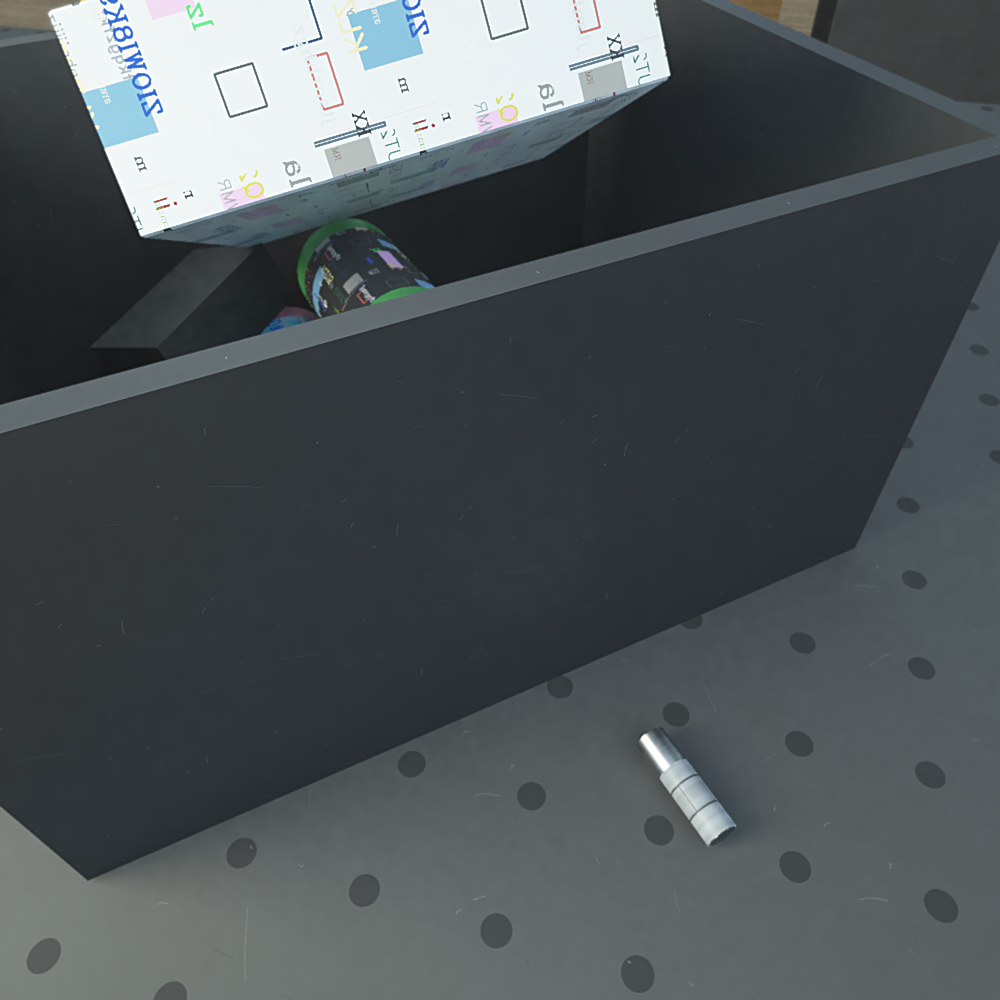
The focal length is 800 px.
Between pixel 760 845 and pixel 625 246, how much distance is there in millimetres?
248

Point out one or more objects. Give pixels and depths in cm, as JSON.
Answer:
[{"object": "block", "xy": [198, 308], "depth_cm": 39.6}, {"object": "battery", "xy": [686, 787], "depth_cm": 33.5}]

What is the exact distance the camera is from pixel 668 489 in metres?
0.321

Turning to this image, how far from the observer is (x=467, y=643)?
333 millimetres

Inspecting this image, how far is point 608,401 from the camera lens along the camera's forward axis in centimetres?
27.0

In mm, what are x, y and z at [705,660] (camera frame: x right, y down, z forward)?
(100, 78, 392)

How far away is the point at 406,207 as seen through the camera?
50.8 cm

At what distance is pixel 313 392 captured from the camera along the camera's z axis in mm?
215

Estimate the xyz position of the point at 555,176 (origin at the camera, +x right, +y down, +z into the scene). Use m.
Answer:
(0.037, -0.217, 0.539)

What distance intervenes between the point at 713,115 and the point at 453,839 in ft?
1.217

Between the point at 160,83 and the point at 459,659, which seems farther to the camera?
the point at 459,659

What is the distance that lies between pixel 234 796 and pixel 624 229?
406 mm

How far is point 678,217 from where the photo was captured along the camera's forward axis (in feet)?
1.537

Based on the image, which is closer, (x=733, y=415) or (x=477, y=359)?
(x=477, y=359)

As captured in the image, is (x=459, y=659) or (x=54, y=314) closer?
(x=459, y=659)

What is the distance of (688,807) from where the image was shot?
0.332 m

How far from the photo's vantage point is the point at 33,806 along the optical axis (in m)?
0.281

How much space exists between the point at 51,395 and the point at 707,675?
0.998 ft
